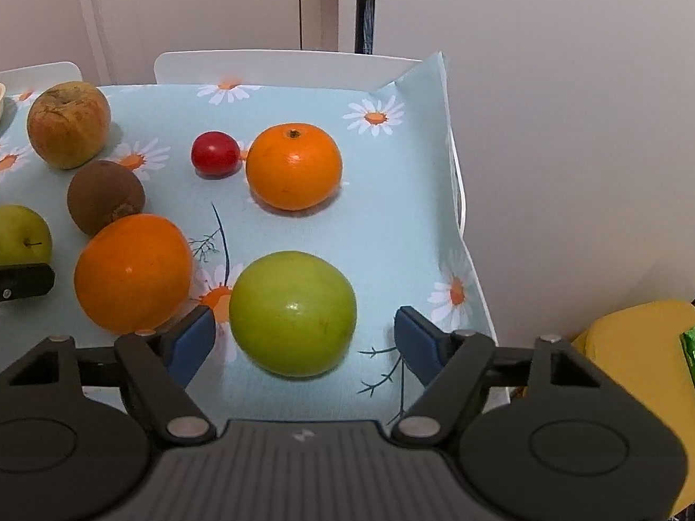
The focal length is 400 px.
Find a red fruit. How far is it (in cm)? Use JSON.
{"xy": [216, 153], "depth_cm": 25.5}
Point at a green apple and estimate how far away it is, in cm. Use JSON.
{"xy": [292, 306], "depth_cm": 12.2}
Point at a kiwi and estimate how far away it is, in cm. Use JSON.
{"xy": [104, 191], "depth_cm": 21.2}
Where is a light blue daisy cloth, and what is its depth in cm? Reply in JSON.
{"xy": [389, 230], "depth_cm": 22.8}
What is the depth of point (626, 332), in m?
0.482
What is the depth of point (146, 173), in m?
0.275
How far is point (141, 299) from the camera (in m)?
0.154
